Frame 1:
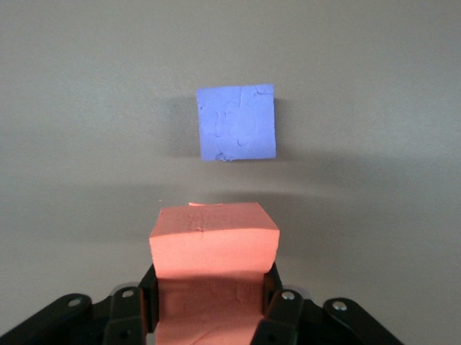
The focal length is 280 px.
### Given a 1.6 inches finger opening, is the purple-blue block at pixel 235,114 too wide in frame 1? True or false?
True.

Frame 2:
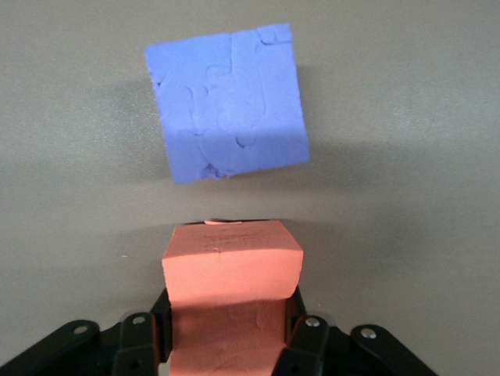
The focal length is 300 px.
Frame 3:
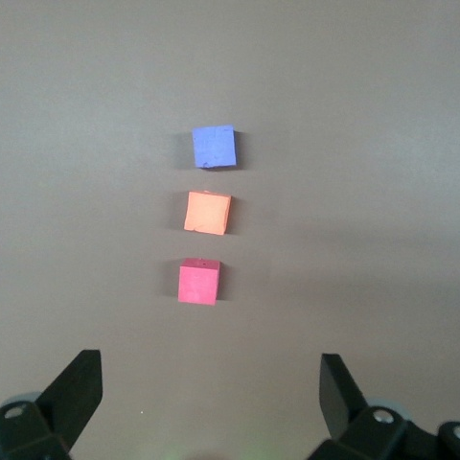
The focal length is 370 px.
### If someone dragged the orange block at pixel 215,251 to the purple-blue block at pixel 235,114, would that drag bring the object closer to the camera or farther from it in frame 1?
Farther.

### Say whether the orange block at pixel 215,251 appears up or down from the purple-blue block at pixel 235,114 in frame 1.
Down.

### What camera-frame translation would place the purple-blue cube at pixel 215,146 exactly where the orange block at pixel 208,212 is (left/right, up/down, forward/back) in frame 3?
Left 0.4 inches, down 3.9 inches, forward 0.5 inches.

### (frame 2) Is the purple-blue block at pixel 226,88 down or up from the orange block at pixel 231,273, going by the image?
Up.

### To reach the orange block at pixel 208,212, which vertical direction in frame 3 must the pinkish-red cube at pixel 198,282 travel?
Up.

